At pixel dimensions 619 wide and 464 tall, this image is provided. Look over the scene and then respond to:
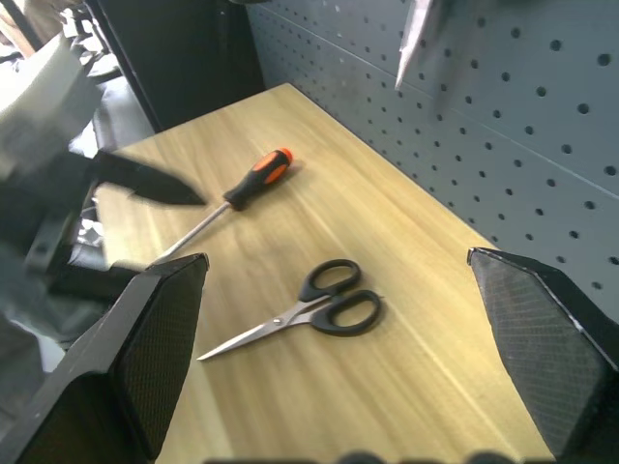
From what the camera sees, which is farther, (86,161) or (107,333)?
(86,161)

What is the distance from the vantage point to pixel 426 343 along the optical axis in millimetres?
255

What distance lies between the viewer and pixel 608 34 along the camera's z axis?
6.55 inches

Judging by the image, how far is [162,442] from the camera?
0.073 metres

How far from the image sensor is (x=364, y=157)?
1.324ft

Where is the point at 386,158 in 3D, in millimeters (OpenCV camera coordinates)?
(86, -74, 391)

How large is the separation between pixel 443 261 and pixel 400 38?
0.572ft

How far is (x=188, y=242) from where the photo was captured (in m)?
0.368

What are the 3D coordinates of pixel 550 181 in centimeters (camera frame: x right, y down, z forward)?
(15.0, -3.0, 22.8)

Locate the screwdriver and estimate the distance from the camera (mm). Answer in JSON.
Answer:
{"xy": [232, 203], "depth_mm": 379}

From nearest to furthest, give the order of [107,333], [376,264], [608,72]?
[107,333], [608,72], [376,264]

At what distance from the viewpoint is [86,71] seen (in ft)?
0.514

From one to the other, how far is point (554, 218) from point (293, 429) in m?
0.208

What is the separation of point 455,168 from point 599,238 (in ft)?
0.364

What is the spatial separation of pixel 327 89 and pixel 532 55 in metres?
0.278

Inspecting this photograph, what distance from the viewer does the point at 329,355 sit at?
10.33 inches

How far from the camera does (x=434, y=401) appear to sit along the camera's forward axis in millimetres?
230

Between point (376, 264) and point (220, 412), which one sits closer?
point (220, 412)
